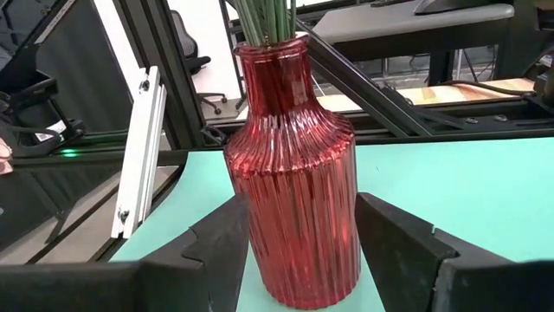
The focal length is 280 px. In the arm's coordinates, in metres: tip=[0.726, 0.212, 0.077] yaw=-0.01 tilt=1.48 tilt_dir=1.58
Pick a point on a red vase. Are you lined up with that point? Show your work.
Red vase: at (289, 152)
Going straight down, the gripper lands at: (309, 203)
Error right in the picture ≈ -0.005 m
Error up in the picture ≈ 0.007 m
Picture right, in the arm's axes = (cos(yaw), sin(yaw)) = (cos(-0.01), sin(-0.01)) = (1.000, -0.010)
Picture up, in the arm's axes = (-sin(yaw), cos(yaw)) = (0.010, 1.000)
Move = error right × picture right + error up × picture up = -0.005 × (1.000, -0.010) + 0.007 × (0.010, 1.000) = (-0.005, 0.007) m
Goal = tip + move = (0.726, 0.212) + (-0.005, 0.007) = (0.721, 0.219) m
Length of the move = √((-0.005)² + 0.007²) = 0.009 m
Lined up (within 0.02 m)? 0.009 < 0.02, so yes
